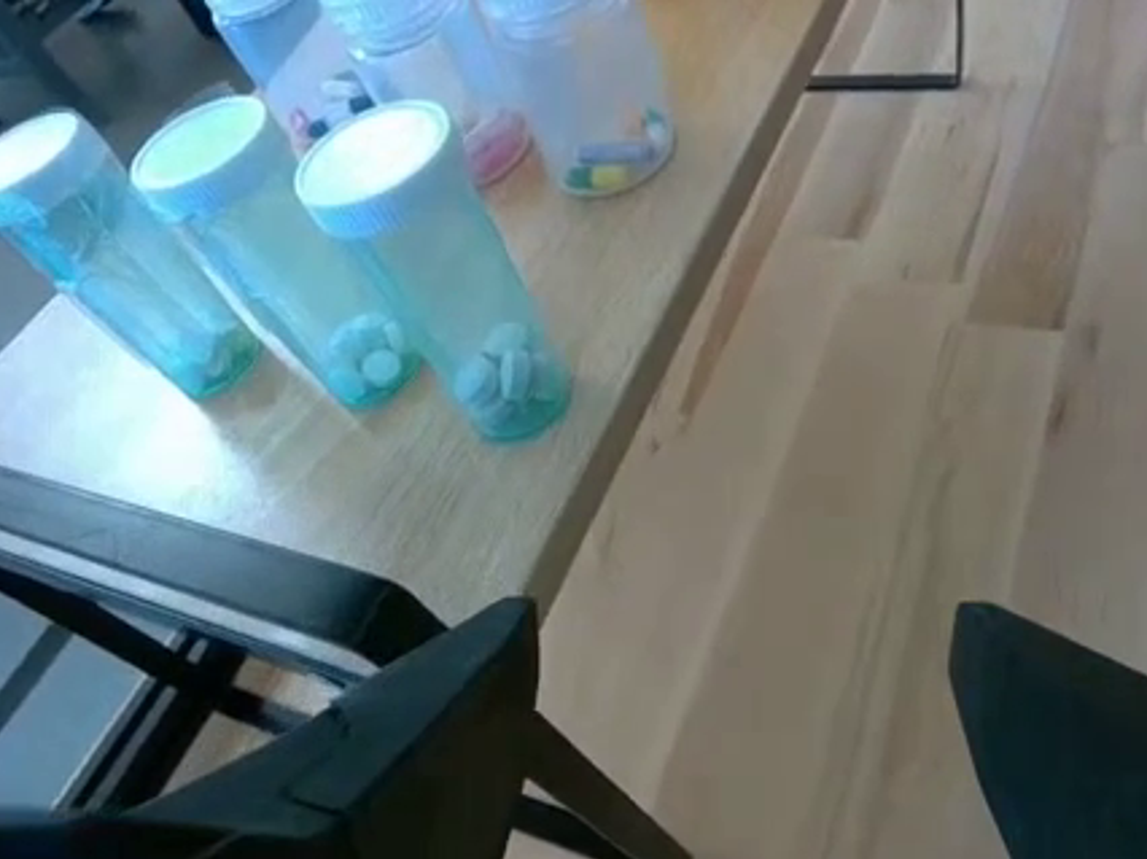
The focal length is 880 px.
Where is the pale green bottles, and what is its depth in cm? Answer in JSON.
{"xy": [370, 243], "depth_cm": 13.4}
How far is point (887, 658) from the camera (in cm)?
28.6
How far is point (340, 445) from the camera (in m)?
0.189
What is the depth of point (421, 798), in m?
0.069
